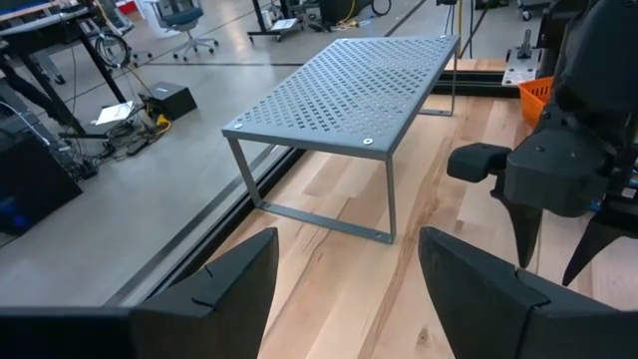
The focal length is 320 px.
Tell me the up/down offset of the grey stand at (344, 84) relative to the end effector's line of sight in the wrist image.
32 mm up in the wrist view.
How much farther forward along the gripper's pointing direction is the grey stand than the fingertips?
Roughly 351 mm.
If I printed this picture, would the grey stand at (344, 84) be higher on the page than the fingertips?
Yes.
